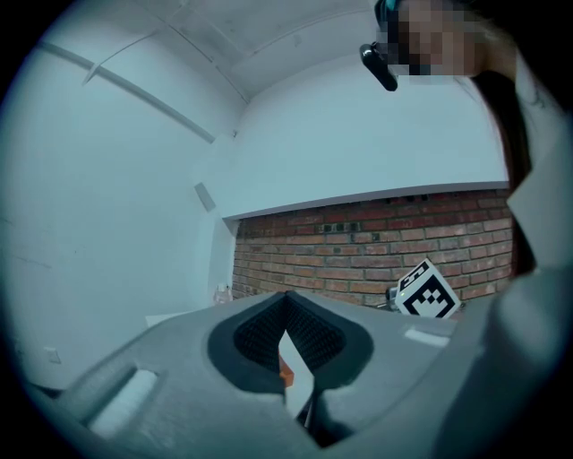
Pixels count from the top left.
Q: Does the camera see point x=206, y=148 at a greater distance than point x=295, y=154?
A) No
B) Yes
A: B
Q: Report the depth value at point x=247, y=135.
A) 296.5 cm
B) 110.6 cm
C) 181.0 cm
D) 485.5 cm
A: B
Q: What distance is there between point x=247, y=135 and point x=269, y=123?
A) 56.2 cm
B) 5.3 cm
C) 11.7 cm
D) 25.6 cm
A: D
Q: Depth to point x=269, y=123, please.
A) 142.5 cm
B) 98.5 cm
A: B
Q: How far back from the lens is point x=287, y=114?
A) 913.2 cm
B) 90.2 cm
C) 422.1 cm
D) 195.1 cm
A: B
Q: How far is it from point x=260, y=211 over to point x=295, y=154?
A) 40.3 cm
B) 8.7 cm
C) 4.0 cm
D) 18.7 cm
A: A
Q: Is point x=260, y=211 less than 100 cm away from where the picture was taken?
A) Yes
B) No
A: A
